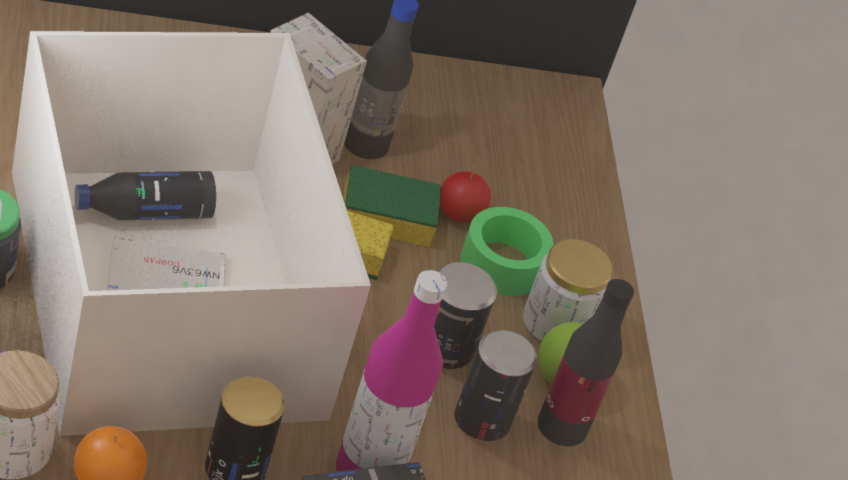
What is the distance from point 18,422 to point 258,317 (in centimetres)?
26.6

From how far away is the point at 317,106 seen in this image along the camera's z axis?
2.538 meters

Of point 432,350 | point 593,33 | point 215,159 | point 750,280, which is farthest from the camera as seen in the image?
point 750,280

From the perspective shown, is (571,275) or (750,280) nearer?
(571,275)

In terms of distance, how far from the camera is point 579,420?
237.5cm

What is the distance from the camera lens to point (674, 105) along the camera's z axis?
4.010 m

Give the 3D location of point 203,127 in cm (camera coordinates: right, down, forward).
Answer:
(-26.3, -13.4, 252.9)

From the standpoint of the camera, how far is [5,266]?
92.47 inches

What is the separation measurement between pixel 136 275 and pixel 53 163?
0.226 m

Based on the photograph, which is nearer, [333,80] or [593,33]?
[333,80]

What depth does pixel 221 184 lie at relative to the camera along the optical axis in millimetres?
2574

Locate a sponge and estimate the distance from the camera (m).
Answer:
(395, 202), 2.566 m

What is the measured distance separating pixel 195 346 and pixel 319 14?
0.725 metres

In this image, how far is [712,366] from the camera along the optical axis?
3540 mm

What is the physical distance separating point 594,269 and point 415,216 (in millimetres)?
237

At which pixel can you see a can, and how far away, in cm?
(245, 430), 217.4 cm

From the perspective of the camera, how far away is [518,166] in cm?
272.7

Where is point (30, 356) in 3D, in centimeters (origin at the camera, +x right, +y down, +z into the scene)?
(-40.3, 11.9, 217.3)

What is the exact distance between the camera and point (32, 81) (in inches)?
92.75
